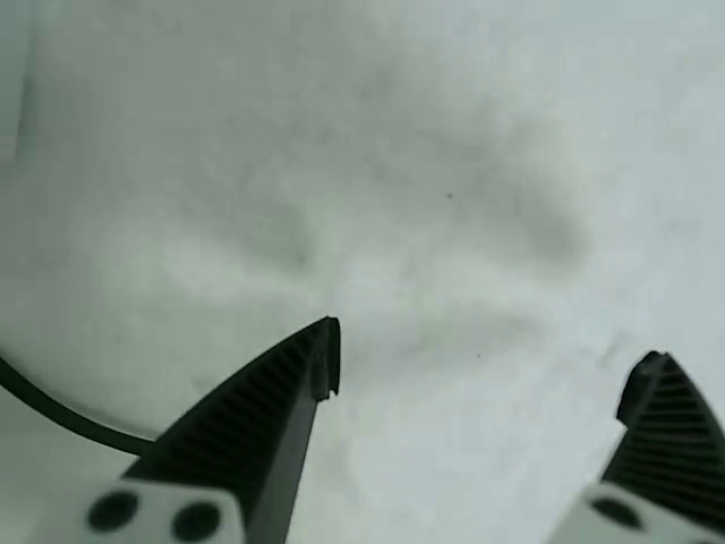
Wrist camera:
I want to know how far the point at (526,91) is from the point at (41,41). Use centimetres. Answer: 11.2 centimetres
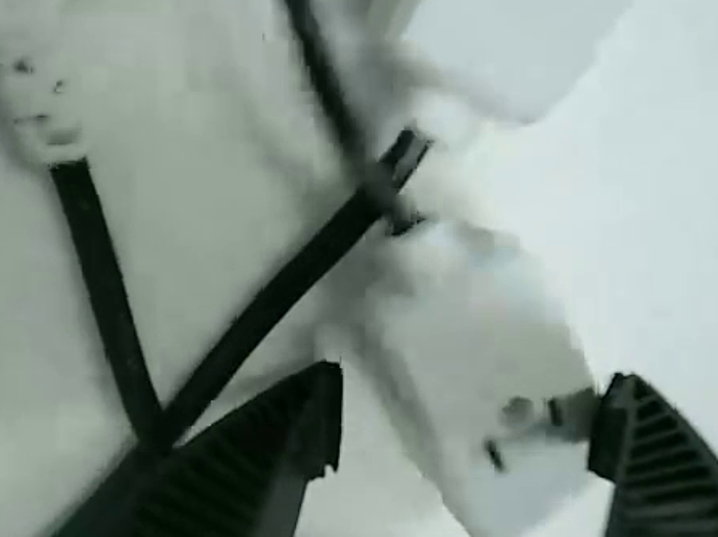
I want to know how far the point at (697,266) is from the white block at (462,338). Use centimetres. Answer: 5.6 centimetres
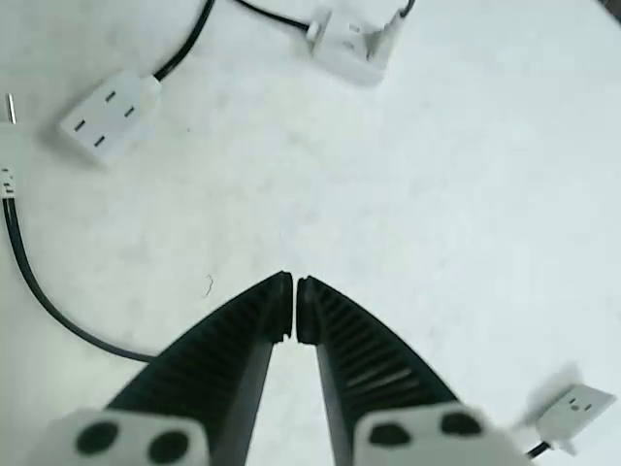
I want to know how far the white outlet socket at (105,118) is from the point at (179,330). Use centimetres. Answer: 12.7 centimetres
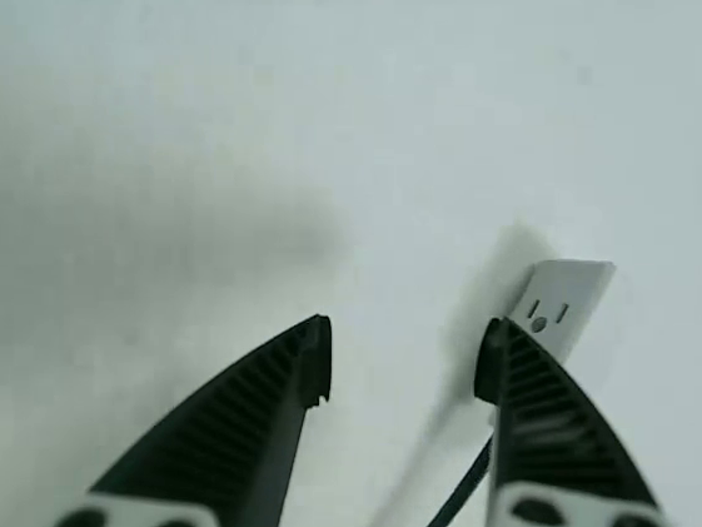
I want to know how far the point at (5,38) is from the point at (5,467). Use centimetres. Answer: 10.3 centimetres
